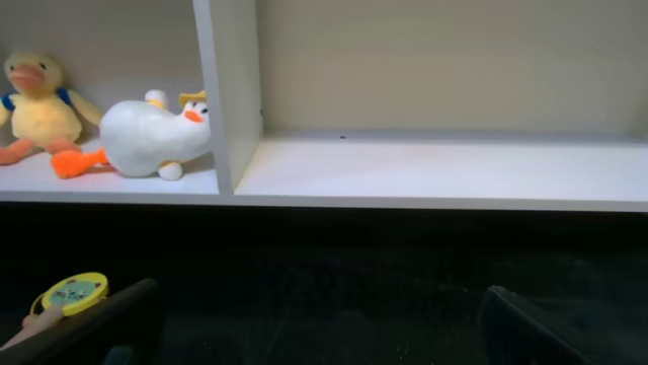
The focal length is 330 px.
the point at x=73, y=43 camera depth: 39.7 cm.
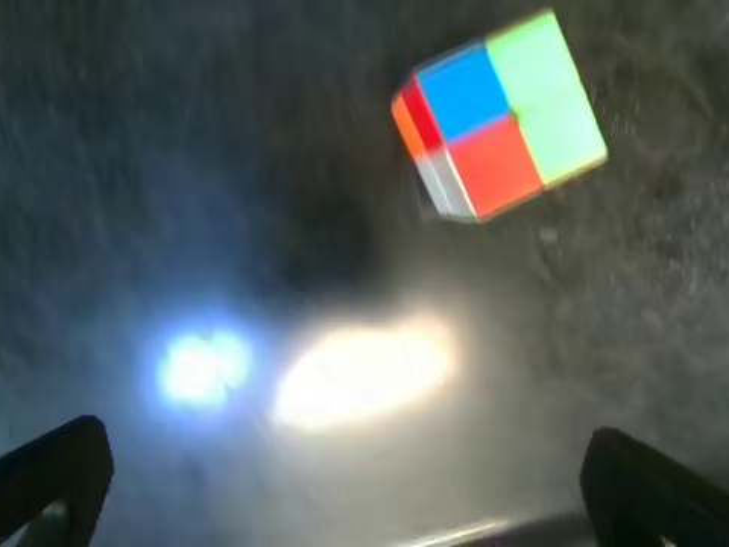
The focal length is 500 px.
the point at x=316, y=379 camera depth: 21.4 cm.
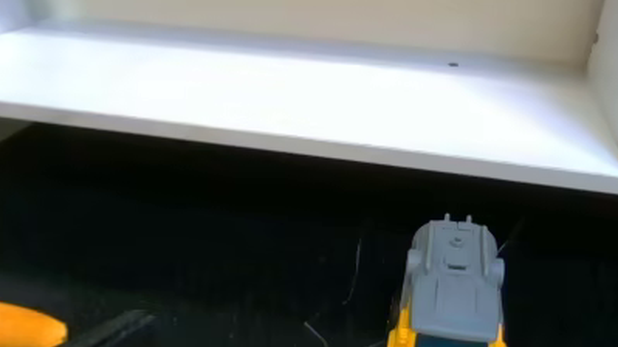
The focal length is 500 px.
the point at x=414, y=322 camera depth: 21.2 cm.
